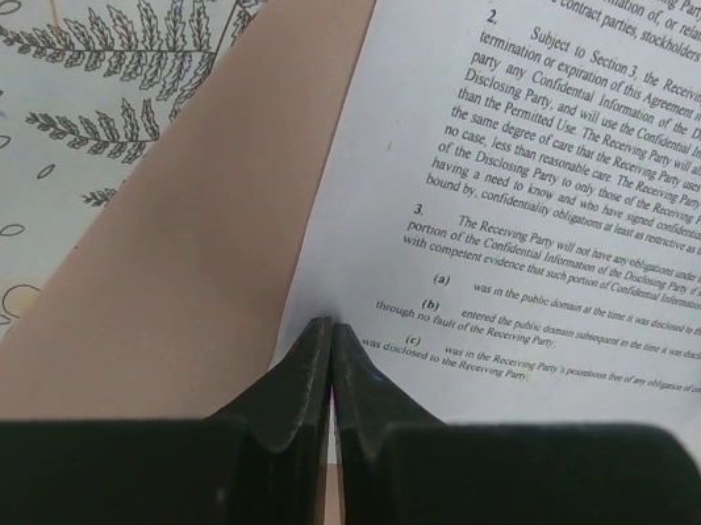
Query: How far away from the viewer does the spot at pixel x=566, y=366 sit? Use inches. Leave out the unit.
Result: 6.7
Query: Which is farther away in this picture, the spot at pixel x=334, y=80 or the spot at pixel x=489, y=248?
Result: spot at pixel x=489, y=248
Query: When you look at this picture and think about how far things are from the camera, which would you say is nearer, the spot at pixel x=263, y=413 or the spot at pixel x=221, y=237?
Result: spot at pixel x=263, y=413
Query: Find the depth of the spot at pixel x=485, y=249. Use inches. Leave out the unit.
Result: 5.7
